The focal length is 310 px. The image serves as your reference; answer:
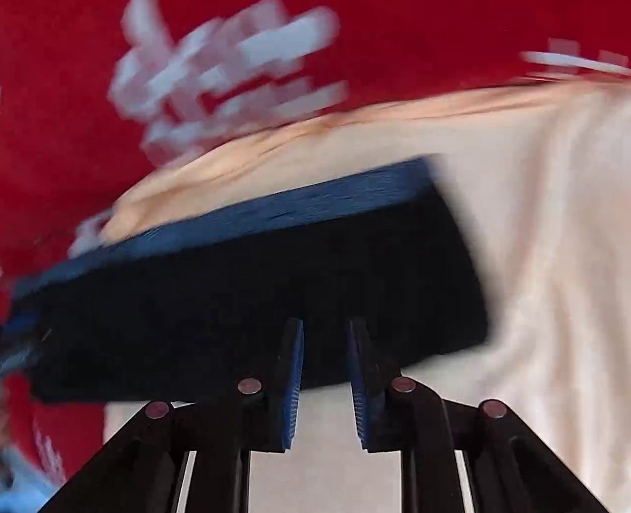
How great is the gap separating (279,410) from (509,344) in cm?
18.6

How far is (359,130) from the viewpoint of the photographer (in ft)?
0.852

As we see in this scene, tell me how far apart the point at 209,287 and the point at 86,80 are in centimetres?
23.1

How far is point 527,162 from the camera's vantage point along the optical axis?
8.48 inches

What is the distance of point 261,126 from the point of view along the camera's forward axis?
0.835 ft

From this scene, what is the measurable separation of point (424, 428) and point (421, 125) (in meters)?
0.254

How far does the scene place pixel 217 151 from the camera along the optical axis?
26.9cm

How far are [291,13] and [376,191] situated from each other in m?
0.155

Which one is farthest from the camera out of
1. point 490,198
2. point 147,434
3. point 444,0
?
point 490,198

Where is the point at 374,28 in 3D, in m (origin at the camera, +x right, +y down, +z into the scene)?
(0.043, -0.170, 0.177)

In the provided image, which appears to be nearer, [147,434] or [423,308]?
[147,434]

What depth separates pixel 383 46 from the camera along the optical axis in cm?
19.2

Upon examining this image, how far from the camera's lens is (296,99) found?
23.4 centimetres

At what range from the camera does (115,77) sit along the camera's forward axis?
0.620 feet

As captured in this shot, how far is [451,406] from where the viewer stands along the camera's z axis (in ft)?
0.240

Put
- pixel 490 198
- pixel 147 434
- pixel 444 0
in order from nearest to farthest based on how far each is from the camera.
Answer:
pixel 147 434 → pixel 444 0 → pixel 490 198

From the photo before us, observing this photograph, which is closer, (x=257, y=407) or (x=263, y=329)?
(x=257, y=407)

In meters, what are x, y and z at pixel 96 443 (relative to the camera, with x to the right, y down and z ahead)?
(-0.264, 0.227, 0.243)

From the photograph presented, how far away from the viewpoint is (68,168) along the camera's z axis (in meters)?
0.260

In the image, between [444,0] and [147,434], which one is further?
[444,0]

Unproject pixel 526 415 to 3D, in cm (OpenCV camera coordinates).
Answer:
(15.2, 11.7, 16.0)

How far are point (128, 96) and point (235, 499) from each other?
0.964ft

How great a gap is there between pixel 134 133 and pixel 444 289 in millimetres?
306
